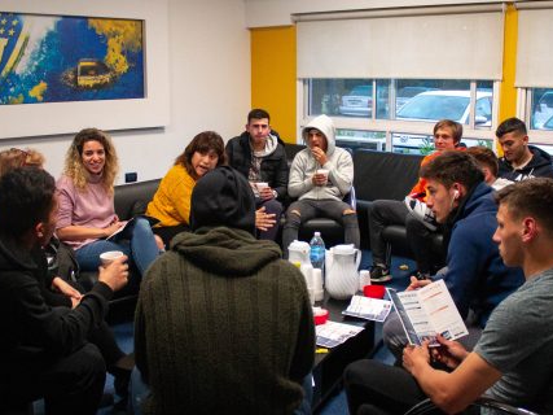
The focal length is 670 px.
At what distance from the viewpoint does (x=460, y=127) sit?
4.80 metres

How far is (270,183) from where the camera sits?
554cm

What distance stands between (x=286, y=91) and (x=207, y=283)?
5.49 meters

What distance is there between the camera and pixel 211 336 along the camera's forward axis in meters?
1.66

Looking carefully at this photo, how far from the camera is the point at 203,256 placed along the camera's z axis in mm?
1682

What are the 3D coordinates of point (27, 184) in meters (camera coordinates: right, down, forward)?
(-0.77, -0.07, 2.05)

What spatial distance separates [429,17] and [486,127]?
1077mm

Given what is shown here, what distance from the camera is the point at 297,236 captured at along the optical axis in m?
5.04

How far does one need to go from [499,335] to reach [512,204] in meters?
0.39

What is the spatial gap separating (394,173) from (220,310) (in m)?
4.20

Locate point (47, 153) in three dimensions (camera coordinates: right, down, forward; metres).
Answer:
(-1.87, -0.44, 5.40)

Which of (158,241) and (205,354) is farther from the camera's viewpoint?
(158,241)

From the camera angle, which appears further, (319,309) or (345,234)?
(345,234)

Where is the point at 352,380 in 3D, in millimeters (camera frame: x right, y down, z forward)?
(261, 592, 2287)

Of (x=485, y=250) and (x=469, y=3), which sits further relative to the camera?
(x=469, y=3)

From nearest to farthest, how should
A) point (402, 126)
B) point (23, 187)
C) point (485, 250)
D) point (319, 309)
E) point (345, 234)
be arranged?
point (23, 187), point (485, 250), point (319, 309), point (345, 234), point (402, 126)

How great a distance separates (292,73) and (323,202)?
2223 mm

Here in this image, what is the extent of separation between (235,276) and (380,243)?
3409 millimetres

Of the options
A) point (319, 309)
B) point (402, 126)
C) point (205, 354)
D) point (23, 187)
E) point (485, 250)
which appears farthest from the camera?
point (402, 126)

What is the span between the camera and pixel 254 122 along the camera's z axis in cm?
537

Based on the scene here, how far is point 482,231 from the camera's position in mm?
2513

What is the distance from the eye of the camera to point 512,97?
5.50 m

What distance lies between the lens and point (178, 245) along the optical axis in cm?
174
